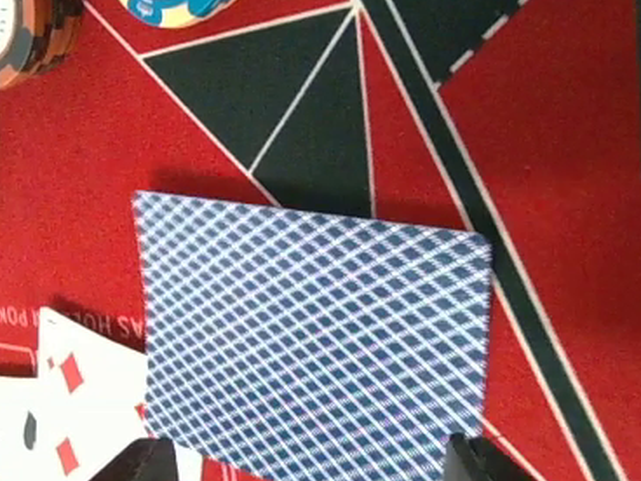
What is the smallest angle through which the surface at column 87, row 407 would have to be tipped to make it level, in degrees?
Around 2°.
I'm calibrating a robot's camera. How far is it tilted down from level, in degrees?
Around 55°.
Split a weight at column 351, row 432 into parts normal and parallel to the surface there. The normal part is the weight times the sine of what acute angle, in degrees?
Around 87°.
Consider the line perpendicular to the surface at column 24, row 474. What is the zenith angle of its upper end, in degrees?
Around 2°.
